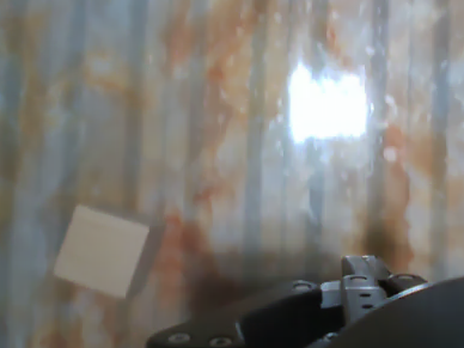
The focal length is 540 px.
A gripper closing on the block at x=111, y=243 needs an opening of about 6.0 cm.
The image puts the block at x=111, y=243 at a depth of 34.8 cm.
